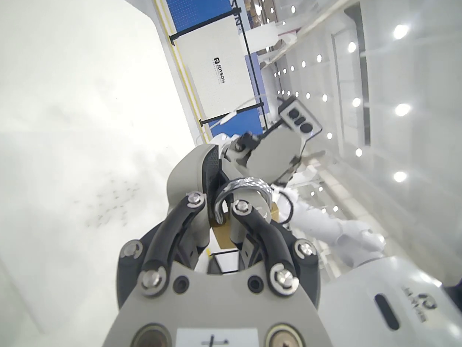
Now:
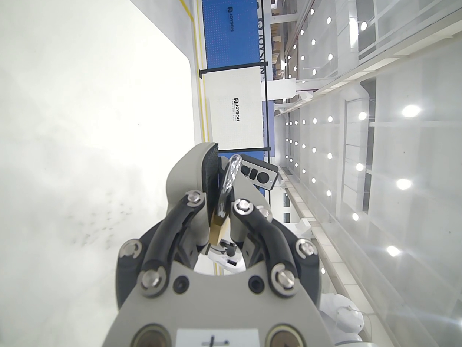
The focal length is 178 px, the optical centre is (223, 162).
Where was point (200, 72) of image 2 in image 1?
[170, 38]
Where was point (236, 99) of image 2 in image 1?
[216, 59]
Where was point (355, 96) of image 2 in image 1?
[341, 27]
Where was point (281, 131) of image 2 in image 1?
[270, 83]
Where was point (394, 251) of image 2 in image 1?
[401, 177]
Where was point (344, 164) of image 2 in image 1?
[341, 103]
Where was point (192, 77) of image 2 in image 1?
[163, 45]
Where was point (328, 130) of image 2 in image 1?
[319, 70]
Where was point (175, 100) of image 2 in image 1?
[150, 67]
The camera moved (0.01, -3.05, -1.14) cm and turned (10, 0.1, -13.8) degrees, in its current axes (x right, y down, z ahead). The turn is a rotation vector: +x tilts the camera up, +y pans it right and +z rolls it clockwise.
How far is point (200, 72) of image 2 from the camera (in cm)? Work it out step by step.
Match in image 1: (170, 38)
Lens distortion: small
Corrected for the turn = (170, 38) rotated by (-10, -0.1, 13.8) degrees = (200, 71)
Disparity in y = 71 - 72 = -1 px, too small to triangulate
Depth: about 309.5 cm
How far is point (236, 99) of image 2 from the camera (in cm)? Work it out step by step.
Match in image 1: (216, 59)
Lens distortion: small
Corrected for the turn = (216, 59) rotated by (-10, -0.1, 13.8) degrees = (236, 98)
Disparity in y = 98 - 99 = -1 px, too small to triangulate
Depth: about 313.6 cm
